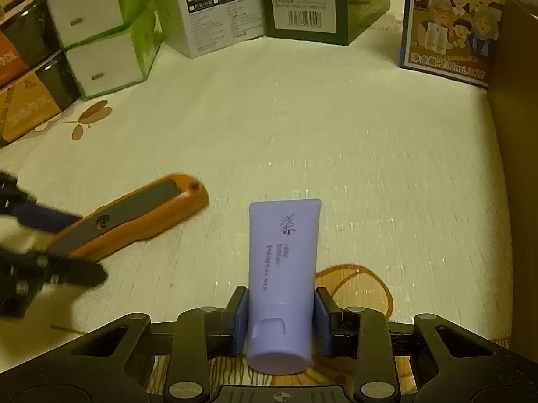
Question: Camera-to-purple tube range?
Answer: It's roughly 16.0 centimeters from the lens.

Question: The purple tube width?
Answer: 2.7 centimeters, roughly.

